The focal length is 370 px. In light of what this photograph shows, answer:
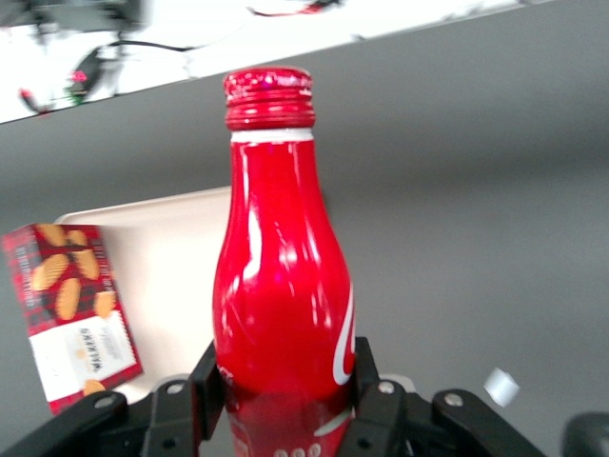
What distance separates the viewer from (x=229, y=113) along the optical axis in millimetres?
110

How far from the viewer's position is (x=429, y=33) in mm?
442

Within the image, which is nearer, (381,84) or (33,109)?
(381,84)

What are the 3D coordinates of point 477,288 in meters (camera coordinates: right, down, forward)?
(0.192, 0.068, 0.417)

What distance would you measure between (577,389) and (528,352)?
0.196ft

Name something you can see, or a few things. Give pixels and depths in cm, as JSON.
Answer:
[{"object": "bottle", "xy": [282, 276], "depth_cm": 10.9}, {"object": "tray", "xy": [171, 276], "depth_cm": 48.4}]

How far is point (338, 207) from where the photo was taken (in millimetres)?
450

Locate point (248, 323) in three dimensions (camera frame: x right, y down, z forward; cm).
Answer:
(-1.8, 2.8, 11.1)

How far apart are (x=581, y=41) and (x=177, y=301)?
0.58 metres

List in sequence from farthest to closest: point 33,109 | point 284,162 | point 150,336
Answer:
point 33,109 → point 150,336 → point 284,162

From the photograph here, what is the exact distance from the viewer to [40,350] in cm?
41.5

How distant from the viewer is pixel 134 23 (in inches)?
20.86

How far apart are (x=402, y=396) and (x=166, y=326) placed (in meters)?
0.44

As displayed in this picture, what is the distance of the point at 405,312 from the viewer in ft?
1.41

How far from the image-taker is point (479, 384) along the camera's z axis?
0.41 metres

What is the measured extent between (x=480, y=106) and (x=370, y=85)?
131 mm

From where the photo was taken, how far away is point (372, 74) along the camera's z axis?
451 millimetres
